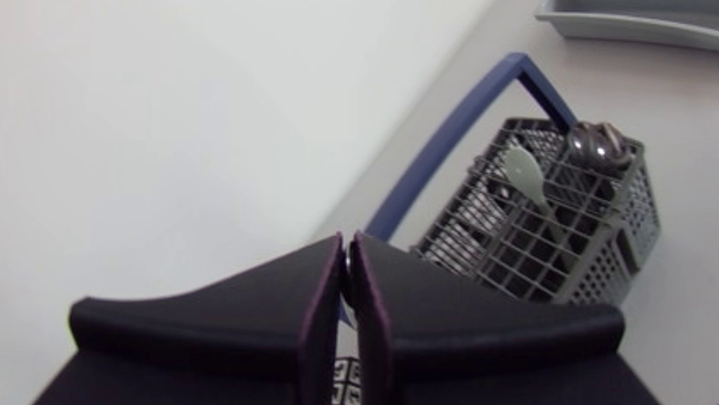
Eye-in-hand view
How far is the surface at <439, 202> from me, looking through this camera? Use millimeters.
533 millimeters.
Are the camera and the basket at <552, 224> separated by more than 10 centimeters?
Yes.
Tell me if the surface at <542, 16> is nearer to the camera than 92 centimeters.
Yes.
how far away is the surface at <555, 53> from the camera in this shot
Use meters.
0.510 meters.
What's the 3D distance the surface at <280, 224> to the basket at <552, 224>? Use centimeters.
54.8 centimeters.
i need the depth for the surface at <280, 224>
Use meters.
0.715 meters.
